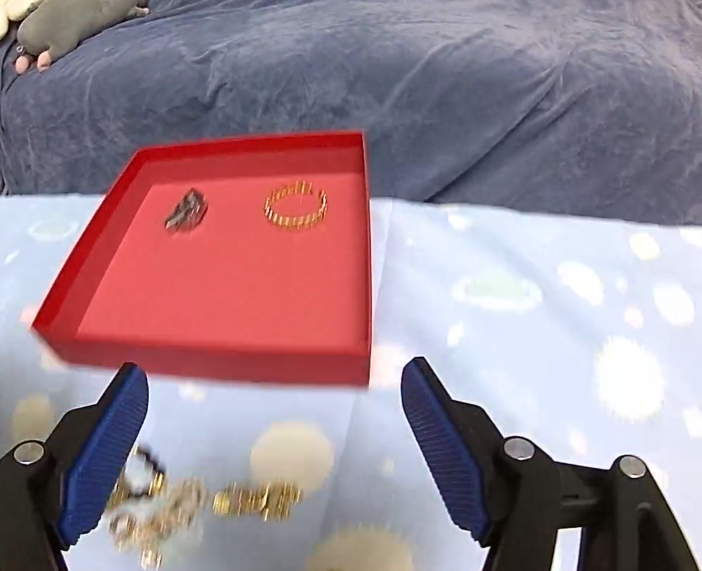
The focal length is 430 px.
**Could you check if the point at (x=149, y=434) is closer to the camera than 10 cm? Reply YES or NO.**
NO

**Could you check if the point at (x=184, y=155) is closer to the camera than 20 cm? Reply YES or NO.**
NO

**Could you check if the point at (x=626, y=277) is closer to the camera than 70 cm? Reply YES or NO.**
YES

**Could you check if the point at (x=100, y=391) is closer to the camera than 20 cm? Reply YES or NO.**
NO

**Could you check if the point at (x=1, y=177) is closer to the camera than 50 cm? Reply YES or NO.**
NO

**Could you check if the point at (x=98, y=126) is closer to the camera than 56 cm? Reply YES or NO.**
NO

